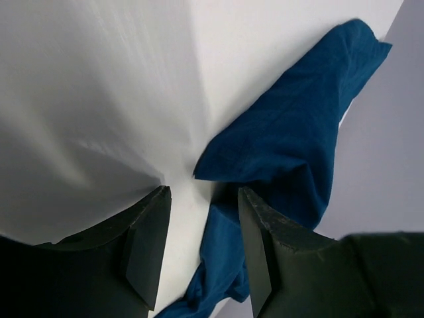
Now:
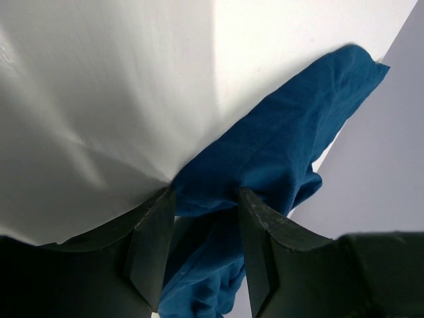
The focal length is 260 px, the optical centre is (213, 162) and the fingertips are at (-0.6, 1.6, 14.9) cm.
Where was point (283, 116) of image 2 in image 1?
[302, 83]
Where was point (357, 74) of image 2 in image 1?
[362, 50]
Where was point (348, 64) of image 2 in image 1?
[355, 35]
